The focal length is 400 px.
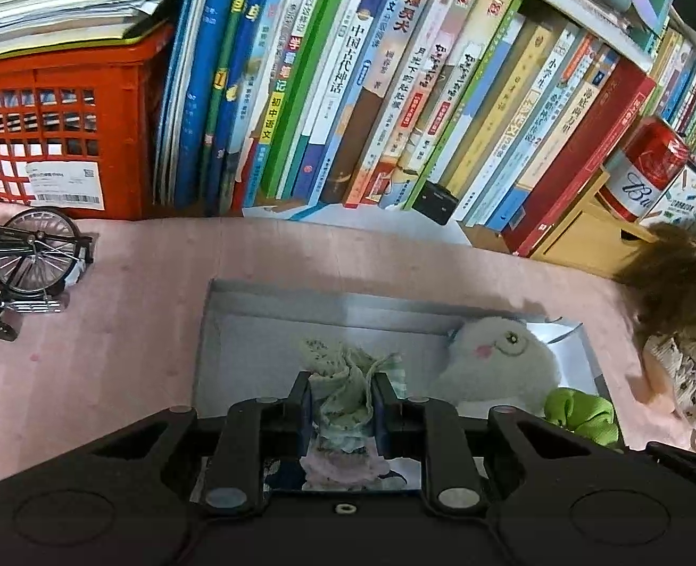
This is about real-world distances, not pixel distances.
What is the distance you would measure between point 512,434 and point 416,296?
0.743ft

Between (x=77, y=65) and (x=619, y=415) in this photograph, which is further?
(x=619, y=415)

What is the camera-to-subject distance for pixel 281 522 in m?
0.054

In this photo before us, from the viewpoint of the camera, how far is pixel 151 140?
230 mm

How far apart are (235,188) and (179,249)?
66 millimetres

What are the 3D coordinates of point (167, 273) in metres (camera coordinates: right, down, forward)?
(-0.117, -0.006, 0.241)

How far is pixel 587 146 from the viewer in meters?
0.302

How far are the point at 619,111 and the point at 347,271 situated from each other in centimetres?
27.6

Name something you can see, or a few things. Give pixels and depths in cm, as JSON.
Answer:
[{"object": "pink cloth", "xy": [82, 377], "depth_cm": 18.3}, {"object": "grey box", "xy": [220, 323], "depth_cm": 22.9}, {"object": "green checked scrunchie", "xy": [348, 388], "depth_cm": 14.1}]

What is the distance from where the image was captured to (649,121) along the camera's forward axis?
0.285 m

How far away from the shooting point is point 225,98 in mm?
223

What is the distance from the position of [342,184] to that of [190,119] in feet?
0.474

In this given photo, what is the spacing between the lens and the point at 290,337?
24.1cm

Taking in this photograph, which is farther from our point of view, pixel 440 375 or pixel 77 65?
pixel 440 375

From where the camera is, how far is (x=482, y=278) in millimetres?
346

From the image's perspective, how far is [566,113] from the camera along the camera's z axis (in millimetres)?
294

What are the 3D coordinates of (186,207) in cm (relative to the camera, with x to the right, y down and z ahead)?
(-12.5, -5.8, 28.6)

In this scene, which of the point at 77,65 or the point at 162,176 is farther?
the point at 162,176
